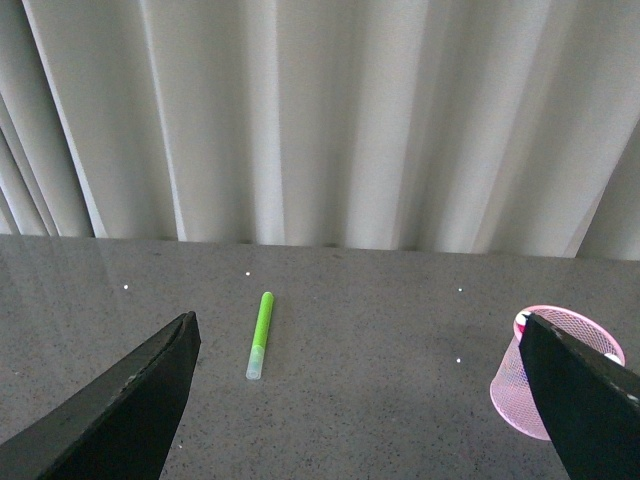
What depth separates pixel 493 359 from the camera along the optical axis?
0.471 m

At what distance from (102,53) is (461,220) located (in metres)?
0.569

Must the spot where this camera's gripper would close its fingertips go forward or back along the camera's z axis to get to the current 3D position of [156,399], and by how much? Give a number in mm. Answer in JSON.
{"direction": "back", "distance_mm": 23}

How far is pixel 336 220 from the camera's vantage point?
0.675 m

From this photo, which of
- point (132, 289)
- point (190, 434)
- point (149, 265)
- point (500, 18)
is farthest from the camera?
point (149, 265)

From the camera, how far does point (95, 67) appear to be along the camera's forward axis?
1.689 ft

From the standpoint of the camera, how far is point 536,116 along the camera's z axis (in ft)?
1.915

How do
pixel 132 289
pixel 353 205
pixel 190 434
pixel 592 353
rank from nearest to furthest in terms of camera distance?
pixel 592 353, pixel 190 434, pixel 132 289, pixel 353 205

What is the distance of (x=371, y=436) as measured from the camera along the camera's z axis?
1.244 ft

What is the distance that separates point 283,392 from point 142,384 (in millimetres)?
366

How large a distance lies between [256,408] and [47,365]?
0.237 metres

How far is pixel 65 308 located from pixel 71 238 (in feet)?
0.601

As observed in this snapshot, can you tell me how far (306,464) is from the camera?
13.92 inches

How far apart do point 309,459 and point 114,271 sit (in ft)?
1.298

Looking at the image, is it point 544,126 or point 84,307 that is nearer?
point 84,307

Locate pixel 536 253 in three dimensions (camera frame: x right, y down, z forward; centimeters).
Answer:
(37.8, 1.4, 69.2)

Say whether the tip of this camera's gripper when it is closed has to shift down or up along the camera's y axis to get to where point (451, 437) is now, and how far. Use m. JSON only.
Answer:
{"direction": "down", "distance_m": 0.164}

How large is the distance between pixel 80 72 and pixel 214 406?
44.6 centimetres

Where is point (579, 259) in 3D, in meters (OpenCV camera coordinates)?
(0.442, 0.023, 0.673)

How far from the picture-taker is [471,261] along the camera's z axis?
653 millimetres

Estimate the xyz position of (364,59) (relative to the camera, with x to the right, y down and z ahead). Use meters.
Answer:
(0.059, -0.244, 0.520)

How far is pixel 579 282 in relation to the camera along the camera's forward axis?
615mm

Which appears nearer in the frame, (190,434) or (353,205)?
(190,434)

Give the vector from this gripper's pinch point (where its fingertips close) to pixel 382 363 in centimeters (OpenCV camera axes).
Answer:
(6.3, 11.4, 35.5)

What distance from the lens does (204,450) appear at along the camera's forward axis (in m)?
0.359

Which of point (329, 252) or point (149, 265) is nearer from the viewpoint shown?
point (149, 265)

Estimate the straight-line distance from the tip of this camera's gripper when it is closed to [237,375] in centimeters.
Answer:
36.4
